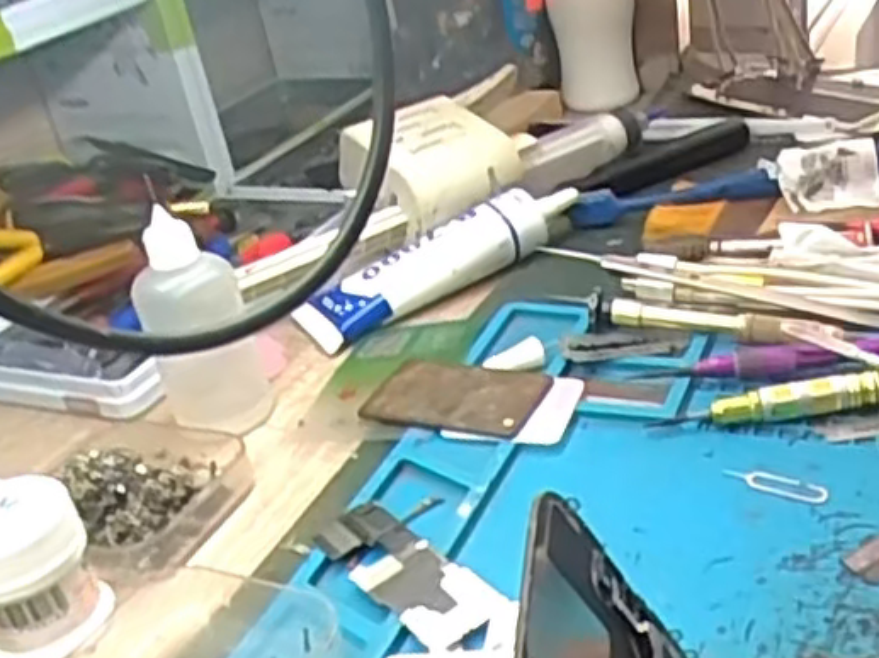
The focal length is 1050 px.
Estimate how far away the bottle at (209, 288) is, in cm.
36.8
